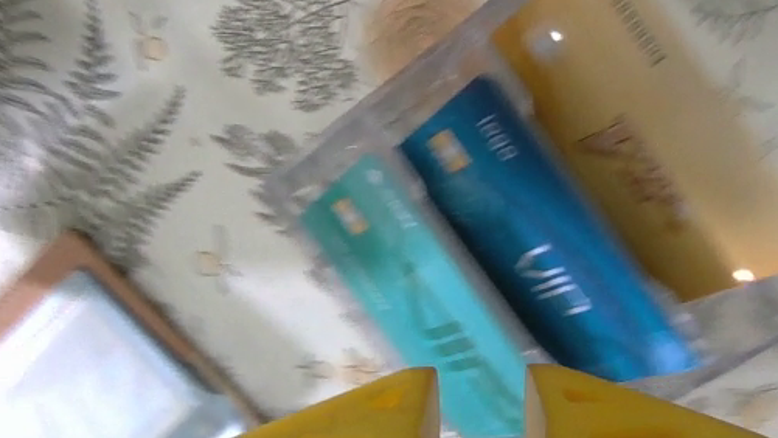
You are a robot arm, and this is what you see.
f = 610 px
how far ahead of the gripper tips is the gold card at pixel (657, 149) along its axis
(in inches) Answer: Estimated 2.4 in.
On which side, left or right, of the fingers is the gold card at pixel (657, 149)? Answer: From what I can see, right.
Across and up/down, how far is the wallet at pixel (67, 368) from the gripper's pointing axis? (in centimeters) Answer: The gripper should go 13.2 cm to the left and 7.0 cm down.
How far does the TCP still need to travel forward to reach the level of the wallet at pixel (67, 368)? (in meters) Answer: About 0.079 m, forward only.
